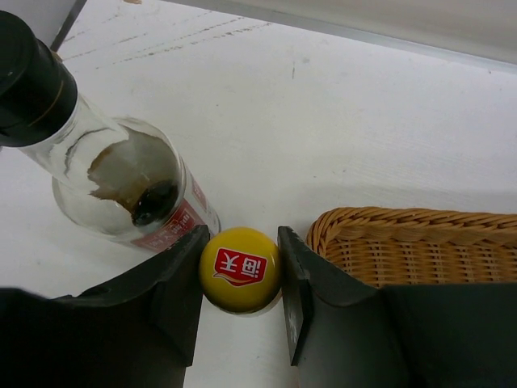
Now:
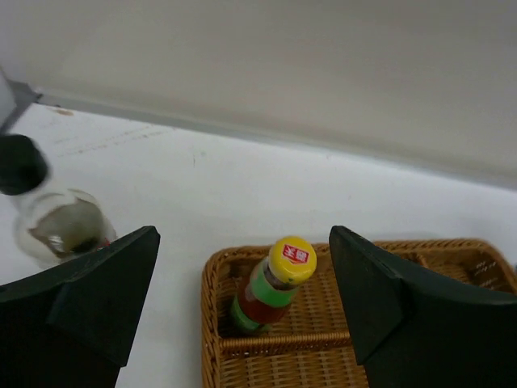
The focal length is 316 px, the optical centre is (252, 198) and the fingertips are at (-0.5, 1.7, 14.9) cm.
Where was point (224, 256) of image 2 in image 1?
[338, 220]
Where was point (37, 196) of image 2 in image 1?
[72, 137]
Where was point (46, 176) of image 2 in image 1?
[76, 105]
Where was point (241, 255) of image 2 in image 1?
[361, 221]
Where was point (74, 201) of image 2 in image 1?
[128, 137]
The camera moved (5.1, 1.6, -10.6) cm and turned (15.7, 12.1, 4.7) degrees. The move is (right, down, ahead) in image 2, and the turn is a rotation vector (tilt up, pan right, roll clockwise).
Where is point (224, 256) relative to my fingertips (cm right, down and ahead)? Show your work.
In image 1: (338, 220)
Lens distortion: small
With the camera's turn undone = (338, 220) rotated by (-15.7, -12.1, -4.7) degrees = (277, 304)
Shift in x = 277 - 224 = 53 px
Pixels from centre = 277 - 252 = 25 px
Depth = (focal length * move right - pixels from centre * move ahead) / shift = (316 * 5.1 - 25 * (-10.6)) / 53 = (1611.6 - (-265)) / 53 = 1876.6 / 53 = 35.4 cm
Right of the camera = (x - centre x) * depth / focal length = (224 - 252) * 35.4 / 316 = -3.1 cm
Down from the camera = (y - centre y) * depth / focal length = (256 - 198) * 35.4 / 316 = 6.5 cm
Offset = (right, down, depth) - fingertips = (-3.1, 6.5, 35.4) - (-0.5, 1.7, 14.9) = (-2.6, 4.8, 20.5) cm
Between the fingers? no
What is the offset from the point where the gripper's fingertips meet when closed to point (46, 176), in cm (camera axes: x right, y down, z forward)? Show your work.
In image 1: (76, 105)
Lens distortion: small
With the camera's turn undone = (76, 105) rotated by (-15.7, -12.1, -4.7) degrees = (-20, 206)
Shift in x = -20 - 46 = -66 px
Pixels from centre = -20 - 252 = -272 px
Depth = (focal length * move right - pixels from centre * move ahead) / shift = (316 * 5.1 - (-272) * (-10.6)) / (-66) = (1611.6 - 2883.2) / (-66) = -1271.6 / (-66) = 19.3 cm
Right of the camera: about -12.8 cm
Down from the camera: about -1.3 cm
Offset = (right, down, depth) - fingertips = (-12.8, -1.3, 19.3) - (-0.5, 1.7, 14.9) = (-12.3, -3.0, 4.4) cm
Between the fingers? no
